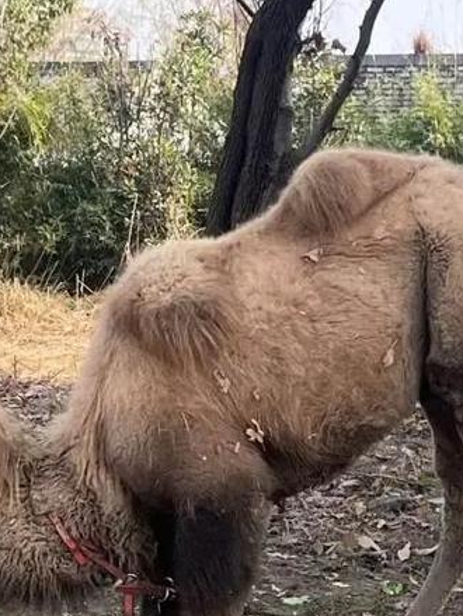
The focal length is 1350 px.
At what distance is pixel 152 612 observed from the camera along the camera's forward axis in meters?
5.00

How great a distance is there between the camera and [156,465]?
15.5 ft

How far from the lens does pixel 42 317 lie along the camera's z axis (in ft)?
54.7

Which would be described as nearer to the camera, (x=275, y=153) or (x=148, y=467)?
(x=148, y=467)

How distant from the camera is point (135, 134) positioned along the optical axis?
797 inches

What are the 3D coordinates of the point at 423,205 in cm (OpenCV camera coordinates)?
(69, -37, 495)

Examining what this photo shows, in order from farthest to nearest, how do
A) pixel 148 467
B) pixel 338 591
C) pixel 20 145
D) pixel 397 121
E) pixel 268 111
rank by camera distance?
1. pixel 20 145
2. pixel 397 121
3. pixel 268 111
4. pixel 338 591
5. pixel 148 467

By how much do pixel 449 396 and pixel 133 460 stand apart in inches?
46.1

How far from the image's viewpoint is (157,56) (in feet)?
67.4

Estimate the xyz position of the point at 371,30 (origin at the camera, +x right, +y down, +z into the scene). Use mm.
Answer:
(805, -1606, 7886)

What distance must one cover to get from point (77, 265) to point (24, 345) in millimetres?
5374

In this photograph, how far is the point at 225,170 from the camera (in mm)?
7687

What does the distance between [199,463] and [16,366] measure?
790cm

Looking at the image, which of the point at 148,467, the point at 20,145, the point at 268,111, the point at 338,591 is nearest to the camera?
the point at 148,467

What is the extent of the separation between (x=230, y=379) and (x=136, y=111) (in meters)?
16.0

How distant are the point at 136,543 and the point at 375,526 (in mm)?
2665

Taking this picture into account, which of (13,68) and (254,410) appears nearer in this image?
(254,410)

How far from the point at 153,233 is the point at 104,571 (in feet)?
49.2

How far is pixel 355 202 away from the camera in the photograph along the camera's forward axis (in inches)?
196

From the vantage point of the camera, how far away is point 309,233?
5.02 m

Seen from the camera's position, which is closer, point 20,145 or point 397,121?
point 397,121

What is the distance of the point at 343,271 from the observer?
491 centimetres

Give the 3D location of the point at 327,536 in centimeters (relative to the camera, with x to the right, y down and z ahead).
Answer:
(50, 119, 712)
